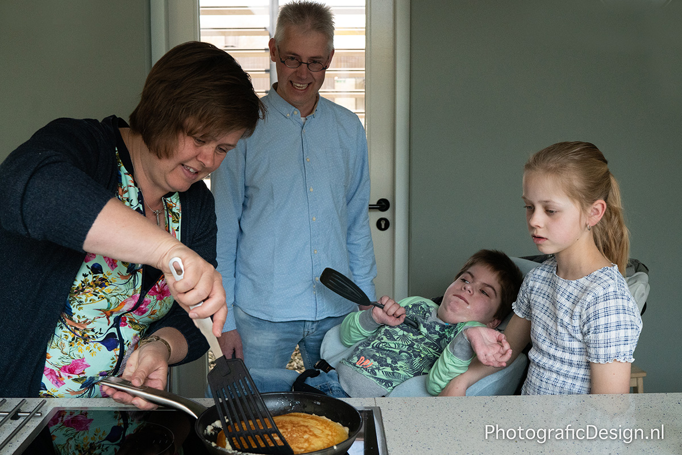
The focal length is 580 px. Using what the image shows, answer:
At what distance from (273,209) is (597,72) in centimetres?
157

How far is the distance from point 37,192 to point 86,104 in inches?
69.7

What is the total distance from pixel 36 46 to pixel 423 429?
220 centimetres

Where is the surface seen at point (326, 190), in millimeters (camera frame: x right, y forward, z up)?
(-48, 1915, 120)

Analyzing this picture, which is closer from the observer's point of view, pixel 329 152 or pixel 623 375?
pixel 623 375

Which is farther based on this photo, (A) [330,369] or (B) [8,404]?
(A) [330,369]

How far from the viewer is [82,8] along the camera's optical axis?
7.63ft

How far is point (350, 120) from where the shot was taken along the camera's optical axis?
6.61 feet

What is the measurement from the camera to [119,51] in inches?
93.2

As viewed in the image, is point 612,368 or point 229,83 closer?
point 229,83

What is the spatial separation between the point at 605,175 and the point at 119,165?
1.13 m

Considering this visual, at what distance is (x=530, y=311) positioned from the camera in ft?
5.08

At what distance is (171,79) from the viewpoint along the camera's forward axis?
1018 mm

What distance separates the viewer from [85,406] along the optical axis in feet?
3.22

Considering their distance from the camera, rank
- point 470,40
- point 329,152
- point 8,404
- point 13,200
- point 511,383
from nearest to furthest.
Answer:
point 13,200 → point 8,404 → point 511,383 → point 329,152 → point 470,40

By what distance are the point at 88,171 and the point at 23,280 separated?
8.6 inches

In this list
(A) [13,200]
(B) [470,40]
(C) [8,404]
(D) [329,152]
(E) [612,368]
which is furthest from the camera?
(B) [470,40]

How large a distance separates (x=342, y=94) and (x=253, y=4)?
56cm

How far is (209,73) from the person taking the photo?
1018mm

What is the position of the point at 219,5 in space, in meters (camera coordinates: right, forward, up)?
(-0.54, 2.60, 0.99)

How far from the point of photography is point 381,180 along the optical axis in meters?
2.65

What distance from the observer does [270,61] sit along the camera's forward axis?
262 centimetres

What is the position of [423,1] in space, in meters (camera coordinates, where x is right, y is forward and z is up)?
(0.35, 2.48, 0.96)
